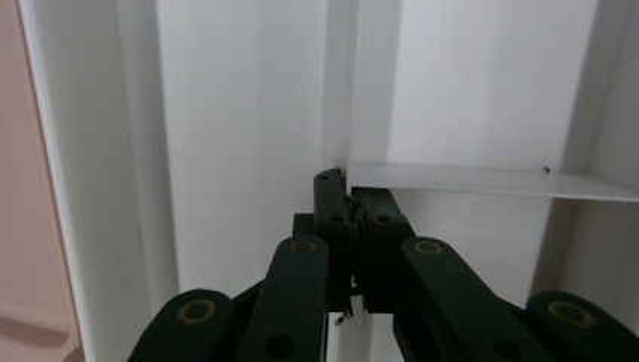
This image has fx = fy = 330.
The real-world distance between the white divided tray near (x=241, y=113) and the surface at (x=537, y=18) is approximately 147 mm.
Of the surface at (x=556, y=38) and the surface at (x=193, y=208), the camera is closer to the surface at (x=556, y=38).
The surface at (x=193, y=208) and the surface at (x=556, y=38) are 201 mm apart.
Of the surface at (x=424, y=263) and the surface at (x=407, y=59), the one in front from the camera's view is the surface at (x=424, y=263).
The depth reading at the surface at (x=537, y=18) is 148 mm.
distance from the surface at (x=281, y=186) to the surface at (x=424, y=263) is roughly 116 mm
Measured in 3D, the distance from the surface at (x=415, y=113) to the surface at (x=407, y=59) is 26 mm.
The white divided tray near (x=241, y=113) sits 170 mm from the camera.
